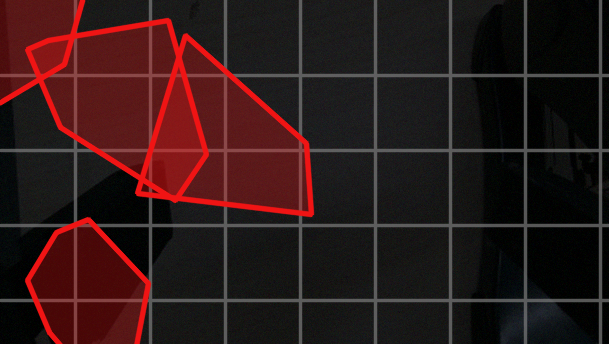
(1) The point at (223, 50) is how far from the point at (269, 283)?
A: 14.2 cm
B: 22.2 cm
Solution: A
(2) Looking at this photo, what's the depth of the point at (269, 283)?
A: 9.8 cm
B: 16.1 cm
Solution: B
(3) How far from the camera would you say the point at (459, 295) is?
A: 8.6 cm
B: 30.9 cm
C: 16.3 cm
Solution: C
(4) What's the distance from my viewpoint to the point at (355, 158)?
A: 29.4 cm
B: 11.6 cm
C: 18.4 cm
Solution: C
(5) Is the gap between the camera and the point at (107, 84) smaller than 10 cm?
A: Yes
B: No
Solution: B
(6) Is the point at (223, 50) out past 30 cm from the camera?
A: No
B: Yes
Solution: A
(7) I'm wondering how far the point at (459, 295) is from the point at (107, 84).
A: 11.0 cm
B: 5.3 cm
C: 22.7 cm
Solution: C
